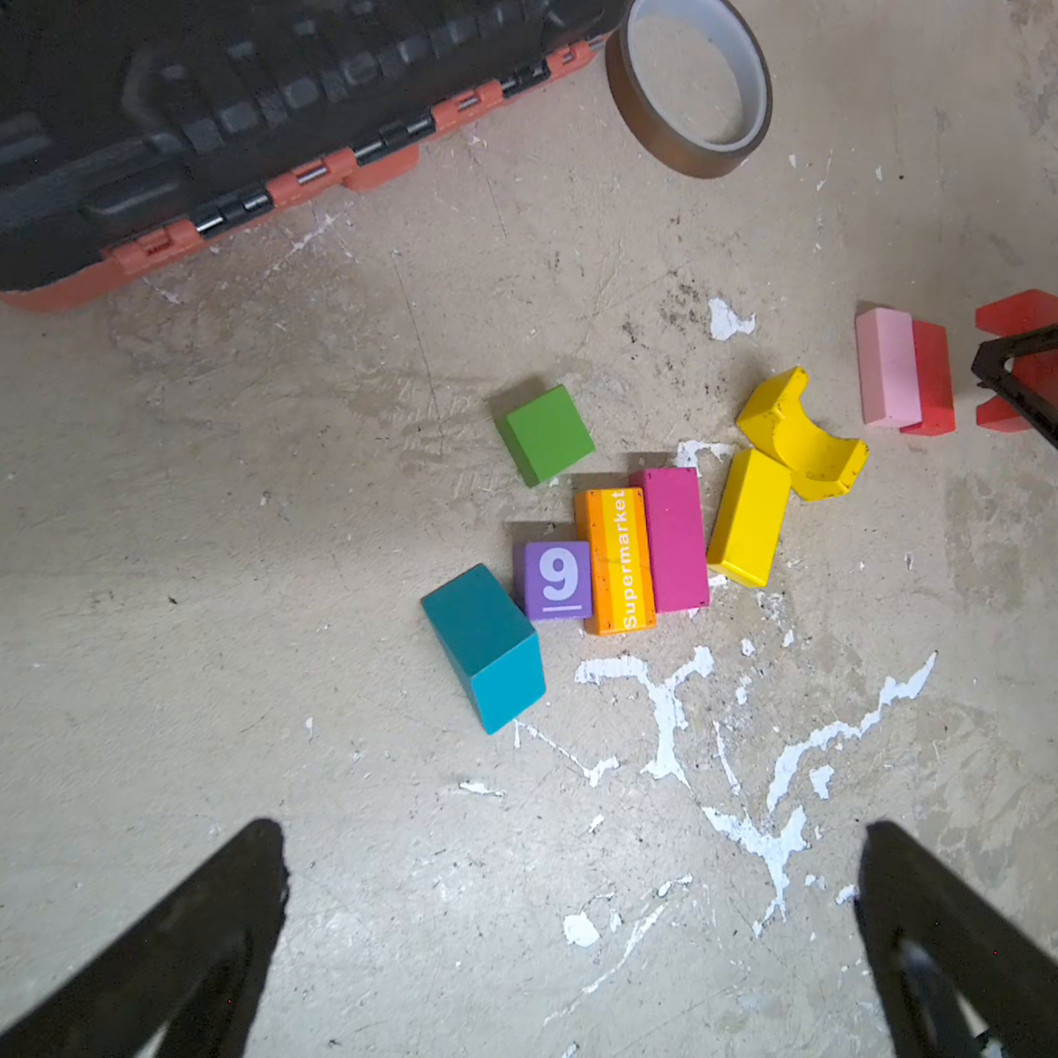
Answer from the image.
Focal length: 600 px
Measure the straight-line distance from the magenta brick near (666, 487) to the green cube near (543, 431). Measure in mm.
My estimate is 62 mm.
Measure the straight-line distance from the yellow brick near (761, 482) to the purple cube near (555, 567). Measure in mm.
My estimate is 116 mm.
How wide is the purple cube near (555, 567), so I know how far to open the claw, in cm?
I'd put it at 3.1 cm.
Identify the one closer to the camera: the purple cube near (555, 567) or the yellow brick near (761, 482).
The purple cube is closer.
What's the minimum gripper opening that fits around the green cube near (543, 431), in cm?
Best guess: 3.3 cm.
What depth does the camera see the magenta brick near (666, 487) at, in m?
I'd estimate 0.268 m.
